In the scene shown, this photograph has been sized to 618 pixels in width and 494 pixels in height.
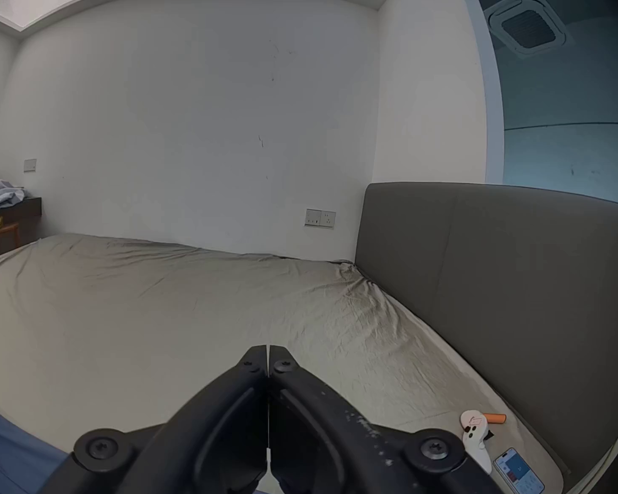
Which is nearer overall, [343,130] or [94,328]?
[94,328]

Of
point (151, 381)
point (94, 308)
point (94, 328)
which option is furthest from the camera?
point (94, 308)

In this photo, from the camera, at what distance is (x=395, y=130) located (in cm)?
114.2

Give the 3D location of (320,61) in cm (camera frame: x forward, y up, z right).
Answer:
(116.6, 111.3, 11.2)

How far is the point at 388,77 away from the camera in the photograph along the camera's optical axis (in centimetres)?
115.9

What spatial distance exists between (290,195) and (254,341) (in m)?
0.920

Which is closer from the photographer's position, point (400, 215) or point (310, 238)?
point (400, 215)

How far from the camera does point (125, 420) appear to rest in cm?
24.3

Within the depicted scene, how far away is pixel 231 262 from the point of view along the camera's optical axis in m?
1.136

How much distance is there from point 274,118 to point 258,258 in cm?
79.2

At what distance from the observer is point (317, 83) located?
1199 mm

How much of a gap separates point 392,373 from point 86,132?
1944 millimetres

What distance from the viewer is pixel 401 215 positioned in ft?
3.226

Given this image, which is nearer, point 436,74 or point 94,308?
point 94,308

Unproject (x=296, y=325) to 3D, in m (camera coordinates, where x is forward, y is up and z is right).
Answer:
(0.694, -0.234, -0.035)

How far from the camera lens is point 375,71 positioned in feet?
4.072

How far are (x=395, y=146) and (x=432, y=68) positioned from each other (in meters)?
0.457

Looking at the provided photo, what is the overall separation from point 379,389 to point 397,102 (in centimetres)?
129.4

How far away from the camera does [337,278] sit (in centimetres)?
116.1

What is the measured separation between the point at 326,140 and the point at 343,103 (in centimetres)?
27.1

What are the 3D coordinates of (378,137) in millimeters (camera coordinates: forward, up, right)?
(1318, 652, 437)

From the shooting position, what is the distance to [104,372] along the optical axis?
1.030ft

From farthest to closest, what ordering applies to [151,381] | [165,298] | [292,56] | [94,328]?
[292,56]
[165,298]
[94,328]
[151,381]
